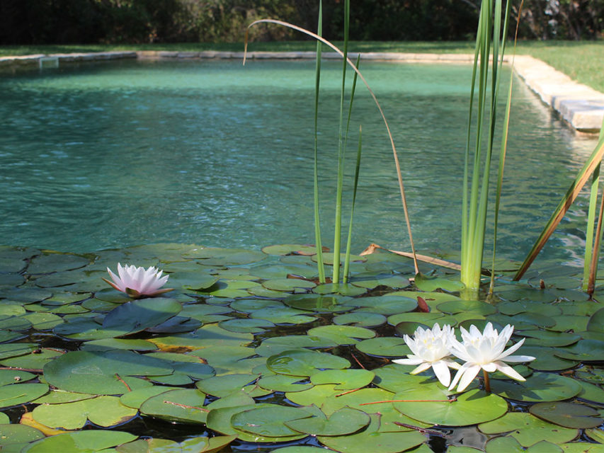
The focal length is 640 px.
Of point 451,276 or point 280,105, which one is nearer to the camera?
point 451,276

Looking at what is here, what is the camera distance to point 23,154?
443 centimetres

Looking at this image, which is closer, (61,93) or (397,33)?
(61,93)

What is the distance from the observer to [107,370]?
1.36 meters

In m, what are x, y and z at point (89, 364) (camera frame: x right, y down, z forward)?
(-0.45, 0.30, 1.37)

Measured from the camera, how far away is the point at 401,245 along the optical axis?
2632mm

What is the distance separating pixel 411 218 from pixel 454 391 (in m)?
1.80

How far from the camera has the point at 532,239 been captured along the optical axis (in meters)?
2.74

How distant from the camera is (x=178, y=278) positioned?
2.04 m

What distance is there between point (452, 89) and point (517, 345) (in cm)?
767

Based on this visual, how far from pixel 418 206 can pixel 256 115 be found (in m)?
3.30

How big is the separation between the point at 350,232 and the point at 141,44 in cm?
1680

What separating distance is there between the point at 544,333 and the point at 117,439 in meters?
1.07

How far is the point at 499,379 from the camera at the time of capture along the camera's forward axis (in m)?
1.36

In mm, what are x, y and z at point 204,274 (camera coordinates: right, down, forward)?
(-319, 156, 2094)

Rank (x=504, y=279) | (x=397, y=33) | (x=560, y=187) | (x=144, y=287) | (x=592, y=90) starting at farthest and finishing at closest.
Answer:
(x=397, y=33)
(x=592, y=90)
(x=560, y=187)
(x=504, y=279)
(x=144, y=287)

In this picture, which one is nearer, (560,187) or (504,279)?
(504,279)

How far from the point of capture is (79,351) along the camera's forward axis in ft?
4.65

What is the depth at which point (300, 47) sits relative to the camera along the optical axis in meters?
15.4

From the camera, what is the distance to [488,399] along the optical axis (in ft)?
4.12

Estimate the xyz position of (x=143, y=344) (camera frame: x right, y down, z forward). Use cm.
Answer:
(-38, 28, 155)

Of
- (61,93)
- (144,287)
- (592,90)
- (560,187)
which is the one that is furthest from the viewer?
(61,93)

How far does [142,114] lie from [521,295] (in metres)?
5.00
